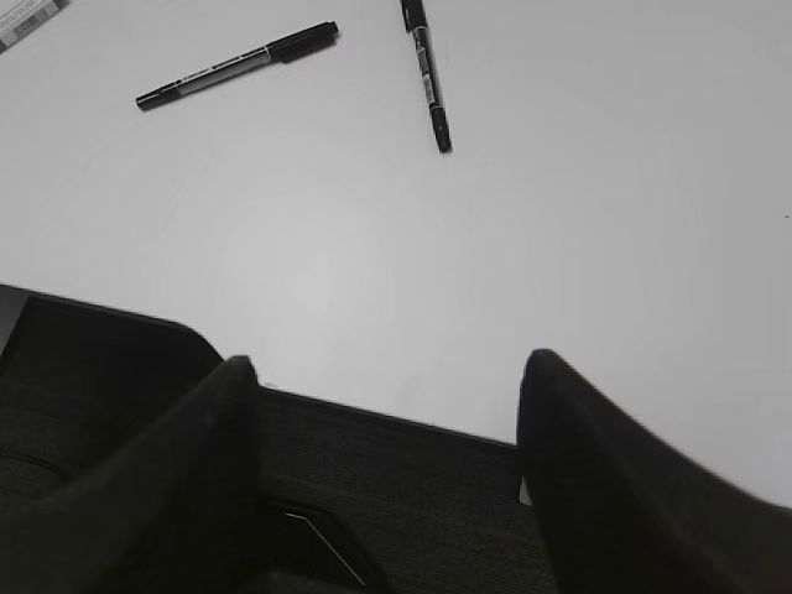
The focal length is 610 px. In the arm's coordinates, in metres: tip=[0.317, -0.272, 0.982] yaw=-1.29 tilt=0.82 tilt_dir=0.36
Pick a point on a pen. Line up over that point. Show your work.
Pen: at (312, 40)
Where the gripper would land: (435, 506)
Gap right in the picture ≈ -0.062 m
Gap up in the picture ≈ 0.270 m
Picture right, in the arm's axes = (cos(yaw), sin(yaw)) = (cos(-1.29), sin(-1.29)) = (0.277, -0.961)
Picture up, in the arm's axes = (-sin(yaw), cos(yaw)) = (0.961, 0.277)
Move = gap right × picture right + gap up × picture up = -0.062 × (0.277, -0.961) + 0.270 × (0.961, 0.277) = (0.242, 0.134) m
New position = tip + move = (0.317, -0.272) + (0.242, 0.134) = (0.559, -0.138) m
Length of the move = √(0.242² + 0.134²) = 0.277 m
Lined up already (within 0.02 m)? 0.277 ≥ 0.02, so no
